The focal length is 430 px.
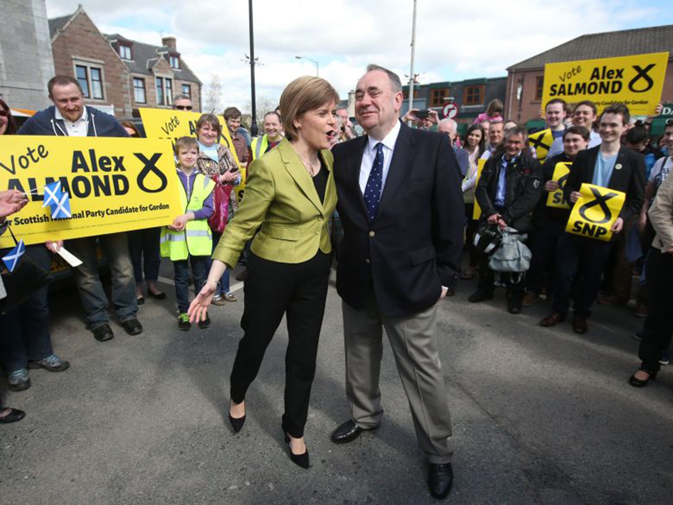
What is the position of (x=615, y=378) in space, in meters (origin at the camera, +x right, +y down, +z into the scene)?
(2.26, 1.02, 3.46)

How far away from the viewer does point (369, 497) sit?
7.36ft

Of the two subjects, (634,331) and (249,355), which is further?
(634,331)

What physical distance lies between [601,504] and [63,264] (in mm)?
4608

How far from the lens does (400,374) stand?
7.95 feet

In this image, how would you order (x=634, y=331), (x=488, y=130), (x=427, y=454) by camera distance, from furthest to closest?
(x=488, y=130), (x=634, y=331), (x=427, y=454)

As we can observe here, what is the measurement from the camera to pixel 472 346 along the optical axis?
4008 millimetres

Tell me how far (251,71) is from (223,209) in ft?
50.3

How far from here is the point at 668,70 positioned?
32812 mm

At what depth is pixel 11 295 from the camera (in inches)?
111

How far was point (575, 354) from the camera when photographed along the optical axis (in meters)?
3.87

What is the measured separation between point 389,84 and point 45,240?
3.12 m

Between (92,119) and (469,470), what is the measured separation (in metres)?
4.23

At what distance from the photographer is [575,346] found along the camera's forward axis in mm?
4031

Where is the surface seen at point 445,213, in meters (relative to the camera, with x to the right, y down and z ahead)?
(0.55, -0.20, 2.19)

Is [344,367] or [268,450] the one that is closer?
[268,450]

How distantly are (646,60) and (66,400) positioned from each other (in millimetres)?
8720

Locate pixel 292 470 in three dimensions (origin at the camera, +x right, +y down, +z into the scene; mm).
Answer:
(-249, 1243, 2447)

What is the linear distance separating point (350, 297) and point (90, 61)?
1658 inches

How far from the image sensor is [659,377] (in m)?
3.50

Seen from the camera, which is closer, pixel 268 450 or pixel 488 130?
pixel 268 450

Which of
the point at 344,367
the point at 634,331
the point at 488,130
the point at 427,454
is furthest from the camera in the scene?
the point at 488,130

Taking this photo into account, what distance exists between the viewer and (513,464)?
248 centimetres
